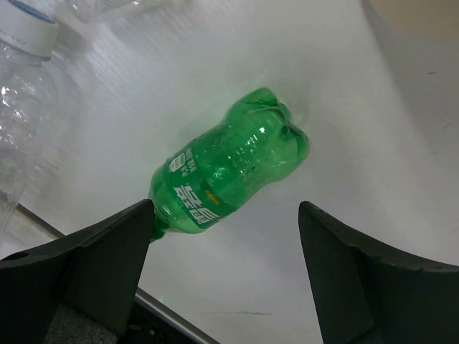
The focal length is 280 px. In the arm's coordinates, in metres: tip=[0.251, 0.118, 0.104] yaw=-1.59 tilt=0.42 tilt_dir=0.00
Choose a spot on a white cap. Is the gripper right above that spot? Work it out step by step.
White cap: at (27, 30)
Spot straight below the gripper: (227, 173)
Offset right in the picture: about -0.116 m
Offset up in the picture: about 0.085 m
Picture right, in the arm's axes = (cos(yaw), sin(yaw)) = (cos(-1.59), sin(-1.59)) = (-0.019, -1.000)
Picture up, in the arm's axes = (-sin(yaw), cos(yaw)) = (1.000, -0.019)
Move = offset right * picture right + offset up * picture up = -0.116 * (-0.019, -1.000) + 0.085 * (1.000, -0.019) = (0.087, 0.114) m
Goal = tip + move = (0.251, 0.118) + (0.087, 0.114) = (0.338, 0.232) m
Distance to move = sqrt(0.087^2 + 0.114^2) = 0.143 m
Lined up (within 0.02 m)? 0.143 >= 0.02, so no
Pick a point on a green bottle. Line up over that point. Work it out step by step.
Green bottle: at (255, 147)
Spot straight below the gripper: (227, 173)
Offset right in the picture: about 0.018 m
Offset up in the picture: about 0.017 m
Picture right, in the arm's axes = (cos(yaw), sin(yaw)) = (cos(-1.59), sin(-1.59)) = (-0.019, -1.000)
Picture up, in the arm's axes = (-sin(yaw), cos(yaw)) = (1.000, -0.019)
Move = offset right * picture right + offset up * picture up = 0.018 * (-0.019, -1.000) + 0.017 * (1.000, -0.019) = (0.017, -0.018) m
Goal = tip + move = (0.251, 0.118) + (0.017, -0.018) = (0.268, 0.100) m
Distance to move = sqrt(0.017^2 + (-0.018)^2) = 0.025 m
Lined up already (within 0.02 m)? 0.025 >= 0.02, so no
